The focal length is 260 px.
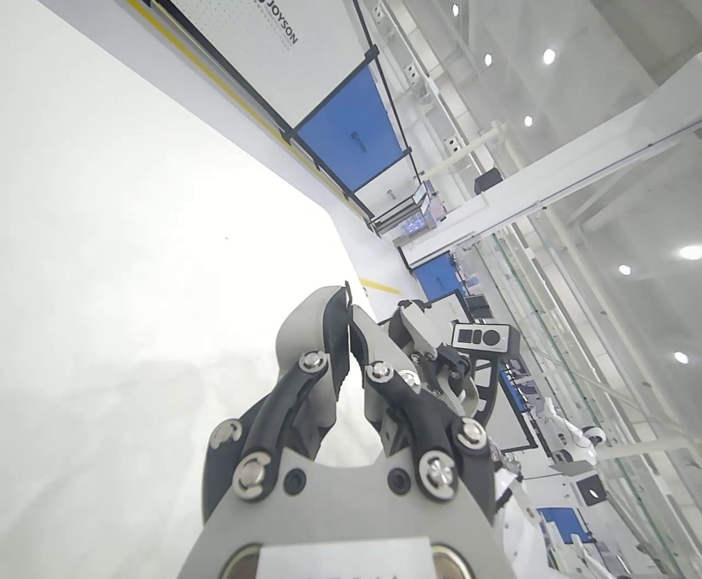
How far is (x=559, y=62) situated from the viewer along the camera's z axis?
2858 mm

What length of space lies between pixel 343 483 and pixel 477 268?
17.137 feet

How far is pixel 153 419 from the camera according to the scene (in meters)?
0.18

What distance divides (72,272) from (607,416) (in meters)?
6.27

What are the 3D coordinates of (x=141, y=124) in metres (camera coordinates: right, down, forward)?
(-0.229, -0.201, 0.269)

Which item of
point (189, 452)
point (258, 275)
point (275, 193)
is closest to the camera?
point (189, 452)

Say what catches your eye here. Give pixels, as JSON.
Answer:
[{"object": "thin black plastic zip tie", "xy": [346, 285]}]

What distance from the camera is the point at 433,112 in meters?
4.58

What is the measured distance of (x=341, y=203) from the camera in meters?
2.71

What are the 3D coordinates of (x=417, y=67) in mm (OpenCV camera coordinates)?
(1294, -4413, 4511)

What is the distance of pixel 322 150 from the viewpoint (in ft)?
7.37

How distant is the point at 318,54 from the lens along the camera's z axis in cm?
158.9

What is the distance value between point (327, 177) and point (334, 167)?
0.539ft

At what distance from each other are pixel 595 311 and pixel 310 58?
5.14m

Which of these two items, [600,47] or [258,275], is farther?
[600,47]

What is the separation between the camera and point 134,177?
0.24 metres

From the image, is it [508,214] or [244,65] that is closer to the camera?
[244,65]

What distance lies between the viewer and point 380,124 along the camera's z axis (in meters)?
2.20
